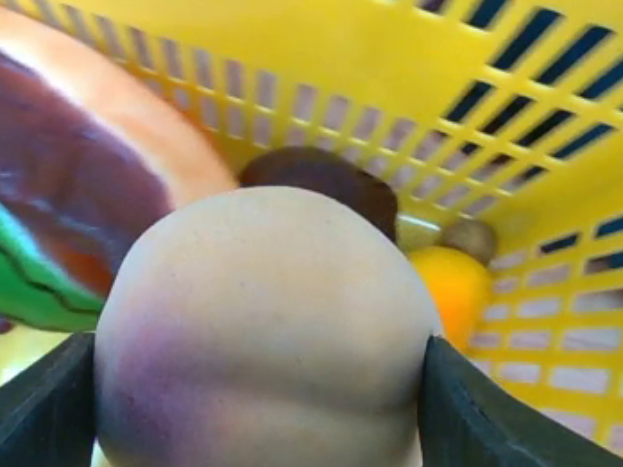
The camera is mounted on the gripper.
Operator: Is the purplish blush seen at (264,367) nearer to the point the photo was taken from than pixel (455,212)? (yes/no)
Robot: Yes
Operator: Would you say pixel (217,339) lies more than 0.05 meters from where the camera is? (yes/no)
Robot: Yes
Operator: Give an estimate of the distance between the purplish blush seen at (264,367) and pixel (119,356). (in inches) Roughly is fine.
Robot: 1 inch
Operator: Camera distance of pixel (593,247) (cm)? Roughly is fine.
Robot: 27 centimeters
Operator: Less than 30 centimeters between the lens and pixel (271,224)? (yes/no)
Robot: Yes
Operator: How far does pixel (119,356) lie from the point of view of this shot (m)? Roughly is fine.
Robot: 0.12 meters
